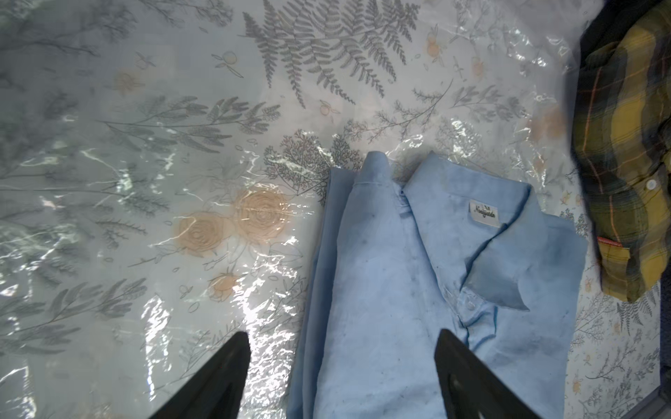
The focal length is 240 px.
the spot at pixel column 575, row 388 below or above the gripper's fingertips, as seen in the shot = below
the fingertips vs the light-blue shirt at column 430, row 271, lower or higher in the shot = lower
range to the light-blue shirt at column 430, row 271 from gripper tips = 12.6 centimetres
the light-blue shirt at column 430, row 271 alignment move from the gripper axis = right 7.6 centimetres, then down 4.4 centimetres
